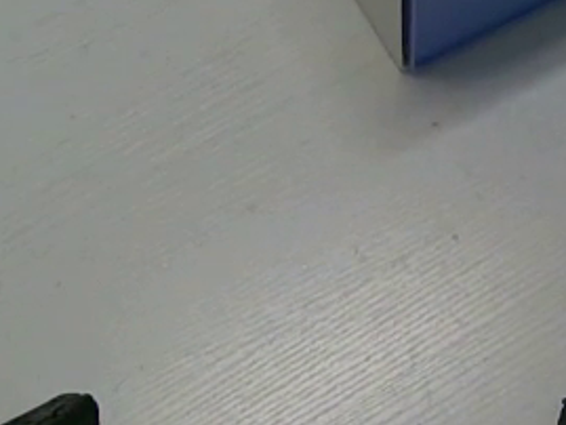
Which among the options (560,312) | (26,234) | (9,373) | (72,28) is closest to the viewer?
(560,312)

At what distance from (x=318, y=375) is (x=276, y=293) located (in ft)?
0.132

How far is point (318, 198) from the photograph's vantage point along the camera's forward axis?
0.367 m

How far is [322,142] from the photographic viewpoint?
37.7 cm

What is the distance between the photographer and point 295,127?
381 mm

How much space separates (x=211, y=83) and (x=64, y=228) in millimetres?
94

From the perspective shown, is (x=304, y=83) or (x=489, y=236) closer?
(x=489, y=236)

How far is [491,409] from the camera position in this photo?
1.055 ft

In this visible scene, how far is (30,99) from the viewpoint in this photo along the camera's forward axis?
0.406 meters

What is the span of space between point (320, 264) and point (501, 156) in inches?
3.65

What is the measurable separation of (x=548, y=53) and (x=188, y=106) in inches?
6.52

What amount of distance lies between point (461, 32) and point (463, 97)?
0.092 feet

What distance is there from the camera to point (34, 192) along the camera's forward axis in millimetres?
387

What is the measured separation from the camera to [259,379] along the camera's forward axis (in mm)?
340

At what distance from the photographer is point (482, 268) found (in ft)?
1.131

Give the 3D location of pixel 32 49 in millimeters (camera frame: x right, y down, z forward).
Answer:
(-118, -76, 416)

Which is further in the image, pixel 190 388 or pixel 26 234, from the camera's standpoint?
pixel 26 234

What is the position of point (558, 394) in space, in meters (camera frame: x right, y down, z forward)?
(0.111, 0.073, 0.320)

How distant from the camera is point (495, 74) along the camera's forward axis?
378 millimetres

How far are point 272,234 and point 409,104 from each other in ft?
0.282

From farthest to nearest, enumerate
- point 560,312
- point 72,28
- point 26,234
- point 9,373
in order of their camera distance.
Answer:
point 72,28 → point 26,234 → point 9,373 → point 560,312

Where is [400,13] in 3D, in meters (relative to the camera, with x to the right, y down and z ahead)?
(0.048, -0.079, 0.343)

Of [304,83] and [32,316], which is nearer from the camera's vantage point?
[32,316]
